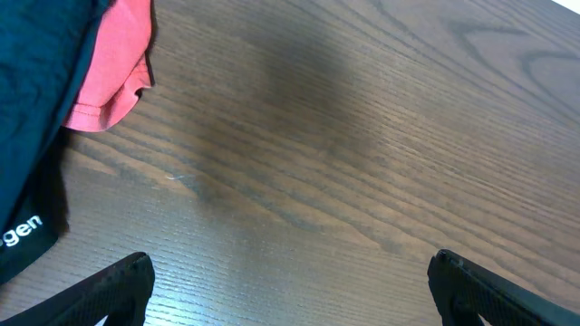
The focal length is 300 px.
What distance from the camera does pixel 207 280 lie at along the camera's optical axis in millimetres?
219

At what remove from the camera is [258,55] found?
0.26m

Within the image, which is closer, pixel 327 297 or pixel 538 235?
pixel 327 297

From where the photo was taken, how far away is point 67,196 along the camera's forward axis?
0.20m

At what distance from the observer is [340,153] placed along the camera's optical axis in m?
0.26

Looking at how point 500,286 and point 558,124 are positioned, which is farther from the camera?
point 558,124

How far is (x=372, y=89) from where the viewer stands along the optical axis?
0.28 metres

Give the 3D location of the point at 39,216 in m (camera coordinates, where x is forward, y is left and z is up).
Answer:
(0.178, 0.155, -0.033)

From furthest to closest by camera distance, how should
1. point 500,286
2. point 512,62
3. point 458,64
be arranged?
1. point 512,62
2. point 458,64
3. point 500,286

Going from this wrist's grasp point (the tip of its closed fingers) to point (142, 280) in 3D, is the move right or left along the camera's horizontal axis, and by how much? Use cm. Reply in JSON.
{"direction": "left", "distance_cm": 4.5}

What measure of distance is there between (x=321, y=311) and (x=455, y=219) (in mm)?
154

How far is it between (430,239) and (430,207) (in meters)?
0.03

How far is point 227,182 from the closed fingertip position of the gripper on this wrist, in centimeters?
14.9

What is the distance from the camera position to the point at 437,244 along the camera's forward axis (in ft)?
0.89

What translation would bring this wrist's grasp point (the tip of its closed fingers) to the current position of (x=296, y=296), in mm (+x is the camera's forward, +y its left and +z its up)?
(138, -4, -72)

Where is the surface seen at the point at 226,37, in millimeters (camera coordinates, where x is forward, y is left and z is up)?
(254, 58, 110)

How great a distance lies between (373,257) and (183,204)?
164mm

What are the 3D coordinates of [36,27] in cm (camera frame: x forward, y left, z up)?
(17.1, 15.1, 8.0)

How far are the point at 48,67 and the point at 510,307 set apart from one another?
0.24 metres

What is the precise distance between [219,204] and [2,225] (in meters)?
0.12

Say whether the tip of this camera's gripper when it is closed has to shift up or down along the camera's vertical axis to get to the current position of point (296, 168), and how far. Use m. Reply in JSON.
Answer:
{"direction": "up", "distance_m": 0.029}

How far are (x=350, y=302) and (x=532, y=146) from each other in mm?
265

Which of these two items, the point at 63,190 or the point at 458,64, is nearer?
the point at 63,190

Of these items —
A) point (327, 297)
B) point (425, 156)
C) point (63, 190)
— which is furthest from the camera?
point (425, 156)

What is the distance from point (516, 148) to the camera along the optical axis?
314mm

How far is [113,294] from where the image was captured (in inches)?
2.96

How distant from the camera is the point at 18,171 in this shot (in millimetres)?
167
